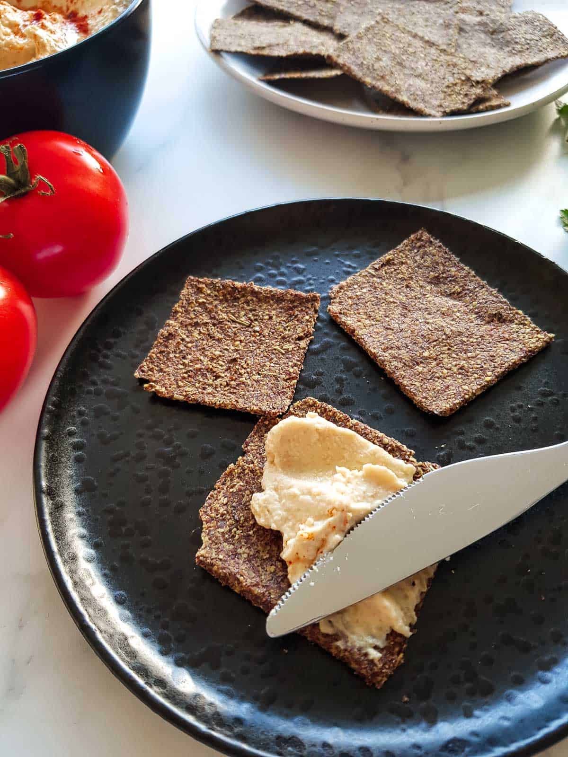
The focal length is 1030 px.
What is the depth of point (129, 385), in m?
0.323
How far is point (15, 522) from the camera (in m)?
0.306
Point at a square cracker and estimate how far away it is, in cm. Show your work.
Pixel: (263, 547)
Endpoints: (243, 445), (368, 683)
Size in the image = sqrt((368 - 243)^2 + (683 - 445)^2) = 269 px
True size ≈ 7.5 cm
Depth = focal length * true size / size in the image = 1030 * 7.5 / 269 = 28.7 cm
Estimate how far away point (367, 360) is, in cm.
32.6
